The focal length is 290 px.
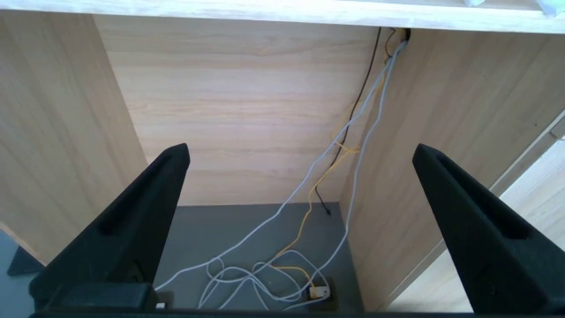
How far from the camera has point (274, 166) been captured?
1.102 meters

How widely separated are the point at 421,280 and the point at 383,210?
216mm

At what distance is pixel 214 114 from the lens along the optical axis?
0.913m

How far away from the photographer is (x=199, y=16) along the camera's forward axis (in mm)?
224

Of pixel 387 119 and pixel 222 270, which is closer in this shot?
pixel 387 119

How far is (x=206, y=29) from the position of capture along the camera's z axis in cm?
73.4

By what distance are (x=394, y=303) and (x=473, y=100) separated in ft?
1.941

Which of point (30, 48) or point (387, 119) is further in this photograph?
point (387, 119)

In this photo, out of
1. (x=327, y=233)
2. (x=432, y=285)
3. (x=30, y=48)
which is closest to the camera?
(x=30, y=48)

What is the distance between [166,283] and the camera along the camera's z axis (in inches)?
40.86

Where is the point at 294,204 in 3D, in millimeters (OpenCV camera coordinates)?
(39, 162, 1257)

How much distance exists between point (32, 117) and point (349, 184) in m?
0.955

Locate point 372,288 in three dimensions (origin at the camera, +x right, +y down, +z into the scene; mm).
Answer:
(282, 394, 967)

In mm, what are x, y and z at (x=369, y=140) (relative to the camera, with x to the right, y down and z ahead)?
(272, -84, 967)

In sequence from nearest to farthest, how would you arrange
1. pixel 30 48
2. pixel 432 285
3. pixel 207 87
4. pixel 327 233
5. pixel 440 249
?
pixel 30 48
pixel 440 249
pixel 432 285
pixel 207 87
pixel 327 233

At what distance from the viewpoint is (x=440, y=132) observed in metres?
0.626

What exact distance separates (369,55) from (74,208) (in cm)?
79.9

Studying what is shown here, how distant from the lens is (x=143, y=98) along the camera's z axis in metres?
0.853

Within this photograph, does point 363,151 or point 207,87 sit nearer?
point 207,87

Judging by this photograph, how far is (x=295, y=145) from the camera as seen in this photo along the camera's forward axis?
3.392ft

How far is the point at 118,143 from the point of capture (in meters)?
0.816

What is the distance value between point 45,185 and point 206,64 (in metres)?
0.458

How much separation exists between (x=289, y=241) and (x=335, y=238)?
7.30 inches
